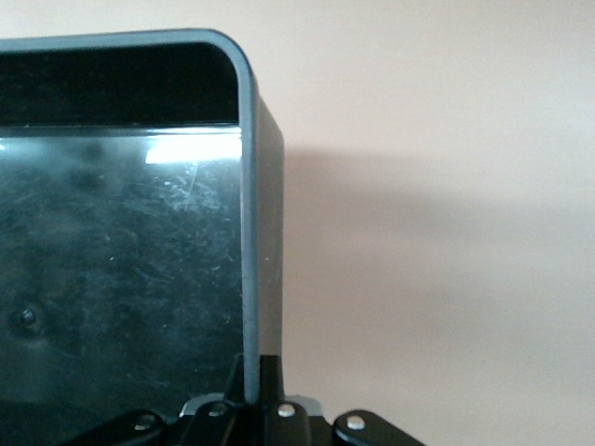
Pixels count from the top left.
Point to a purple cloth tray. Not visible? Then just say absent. absent
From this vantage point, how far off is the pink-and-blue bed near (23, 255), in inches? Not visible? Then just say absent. absent
Find the glossy black tray and give the pixel. Not visible? Then just say absent. (249, 240)
